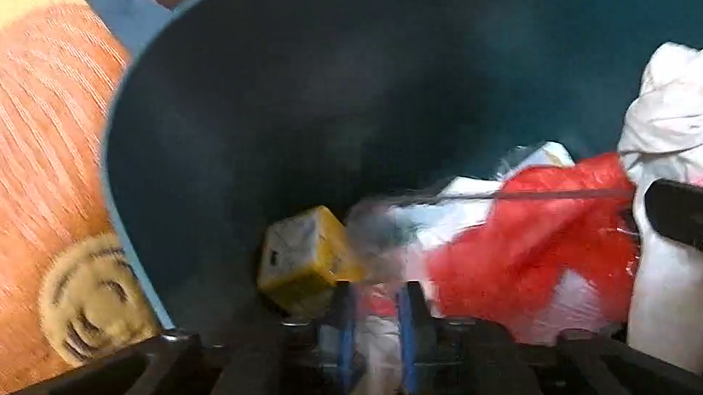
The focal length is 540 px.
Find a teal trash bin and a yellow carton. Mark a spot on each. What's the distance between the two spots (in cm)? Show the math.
Teal trash bin: pixel (485, 9), depth ≈ 26.3 cm
Yellow carton: pixel (308, 256), depth ≈ 27.4 cm
Offset across the image ≈ 15.5 cm
Depth offset = 27.4 - 26.3 = 1.1 cm
Straight-line distance = √(offset across the image² + depth offset²) = √(15.5² + 1.1²) = 15.5 cm
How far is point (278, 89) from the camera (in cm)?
22.3
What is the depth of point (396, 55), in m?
0.260
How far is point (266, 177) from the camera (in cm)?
26.0
